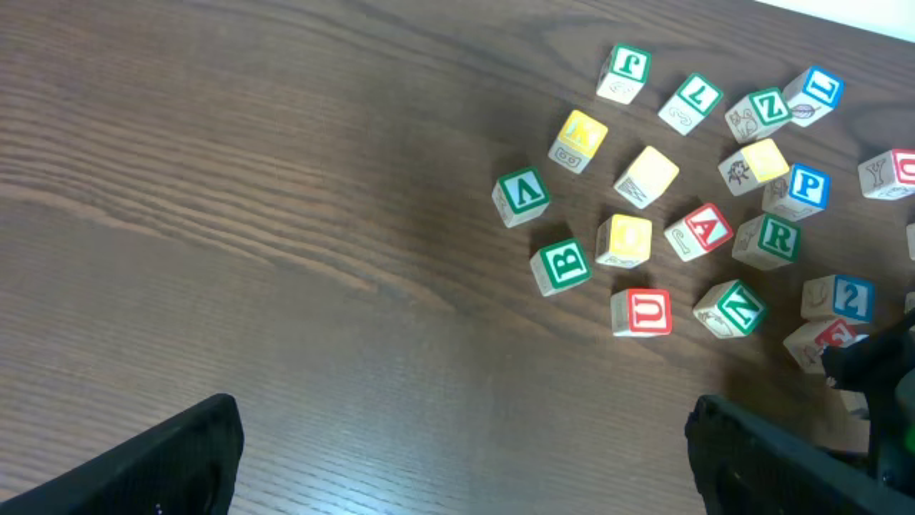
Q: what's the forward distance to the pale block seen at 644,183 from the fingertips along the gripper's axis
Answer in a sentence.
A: The remaining forward travel before the fingers are even with the pale block seen at 644,183 is 10.3 inches.
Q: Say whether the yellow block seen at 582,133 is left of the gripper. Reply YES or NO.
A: NO
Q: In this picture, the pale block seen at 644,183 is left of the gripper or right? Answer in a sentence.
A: Compared with the jaws, the pale block seen at 644,183 is off to the right.
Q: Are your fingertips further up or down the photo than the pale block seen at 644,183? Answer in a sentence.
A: The fingertips are further down in the photo.
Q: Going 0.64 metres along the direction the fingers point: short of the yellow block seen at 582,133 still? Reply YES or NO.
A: NO
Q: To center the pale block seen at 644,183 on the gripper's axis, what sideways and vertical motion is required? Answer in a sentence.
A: In the end effector's frame, pointing the fingers straight at the pale block seen at 644,183 calls for a shift of 5.3 inches to the right and 1.1 inches down.
